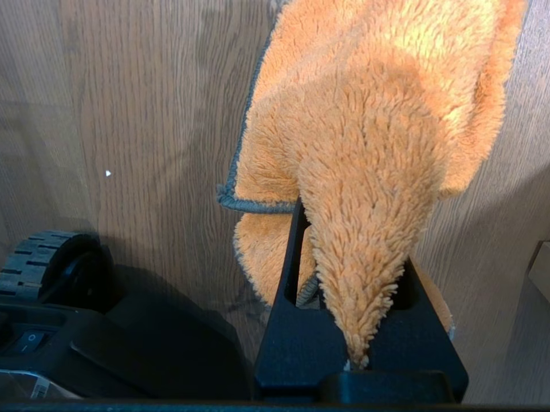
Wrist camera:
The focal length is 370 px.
[request] From where this photo was taken, how far away is the surface at column 188, row 35? Round it.
[reply] 40 cm
[request] Which one's nearer, the surface at column 192, row 63 or the surface at column 86, row 166?
[reply] the surface at column 192, row 63
[request] I'd like the distance from the camera to the surface at column 10, row 35. Round it.
[reply] 44 cm
[request] How far does the camera sit from the surface at column 26, row 103? Round it.
[reply] 47 cm
[request] Please tell me the depth of the surface at column 27, row 201 as seen from the camera. Round it.
[reply] 53 cm
[request] What's the range from the camera to the surface at column 103, row 161? Round it.
[reply] 49 cm
[request] So how far is the surface at column 188, row 35 from the surface at column 27, row 201? Round it.
[reply] 34 cm
